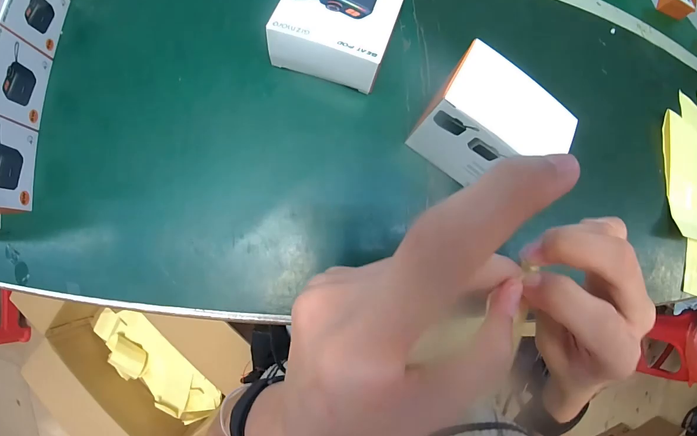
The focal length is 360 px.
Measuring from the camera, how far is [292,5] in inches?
10.40

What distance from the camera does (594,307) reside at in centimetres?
10.7

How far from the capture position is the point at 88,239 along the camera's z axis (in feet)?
0.966

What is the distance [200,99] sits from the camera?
12.41 inches

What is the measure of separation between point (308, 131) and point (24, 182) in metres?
0.324

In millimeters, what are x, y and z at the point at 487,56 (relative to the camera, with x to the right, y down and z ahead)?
(100, -111, 222)

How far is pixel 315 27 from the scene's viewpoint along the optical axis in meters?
0.264

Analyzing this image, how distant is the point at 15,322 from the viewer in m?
0.833

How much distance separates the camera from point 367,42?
10.55 inches

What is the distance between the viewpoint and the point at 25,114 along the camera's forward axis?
10.71 inches

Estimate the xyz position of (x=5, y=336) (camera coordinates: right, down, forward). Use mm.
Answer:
(-1220, 429, 810)

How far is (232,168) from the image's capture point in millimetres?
312

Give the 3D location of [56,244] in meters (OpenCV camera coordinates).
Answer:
(-0.308, 0.026, 0.294)
